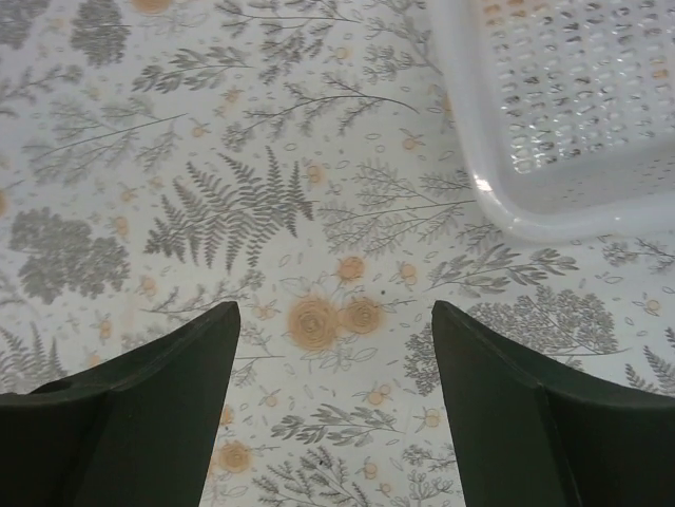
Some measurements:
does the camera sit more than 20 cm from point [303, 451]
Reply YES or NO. YES
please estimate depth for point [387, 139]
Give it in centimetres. Looks like 32 cm.
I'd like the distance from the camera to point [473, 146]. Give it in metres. Around 0.21 m.
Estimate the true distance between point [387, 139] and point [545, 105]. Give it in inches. 5 in or so.
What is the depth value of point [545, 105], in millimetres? Around 296 mm.
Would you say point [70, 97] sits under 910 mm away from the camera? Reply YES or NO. YES
